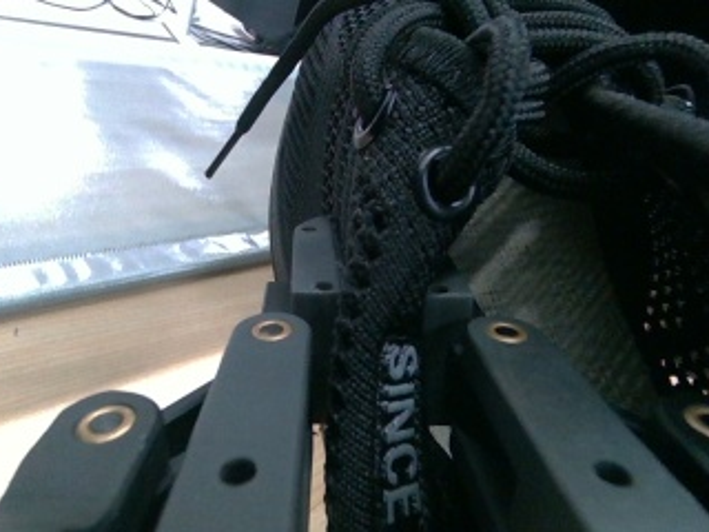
The camera sees point (621, 156) at a depth of 98 mm.
Relative to the camera, point (650, 349) sits at a depth of 119 mm.
The distance of point (703, 176) from point (650, 349) is about 53 mm.
Of point (373, 459) and point (590, 280), the more remote from the camera is point (590, 280).
Point (419, 220) has a depth from the camera of 84 mm.
Of point (703, 176) and point (634, 185), the one nearer the lens is point (703, 176).
As the crow flies, point (373, 459) to point (419, 220) is 40 mm.
Taking depth into account, point (590, 280) and point (634, 185) are 42 mm apart.
